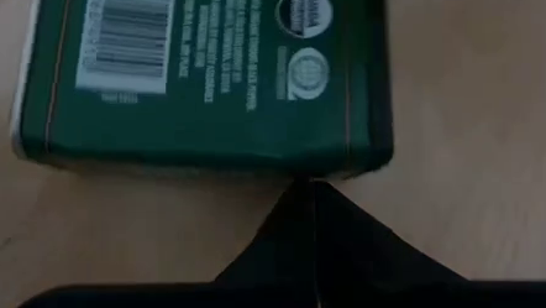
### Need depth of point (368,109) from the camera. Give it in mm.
90 millimeters

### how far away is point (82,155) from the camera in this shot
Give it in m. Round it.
0.09 meters

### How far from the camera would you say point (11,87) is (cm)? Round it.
12 centimeters

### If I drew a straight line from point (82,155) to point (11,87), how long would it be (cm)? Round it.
5 centimeters

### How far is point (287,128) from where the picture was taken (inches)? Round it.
4 inches

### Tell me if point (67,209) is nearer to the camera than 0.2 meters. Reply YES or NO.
YES

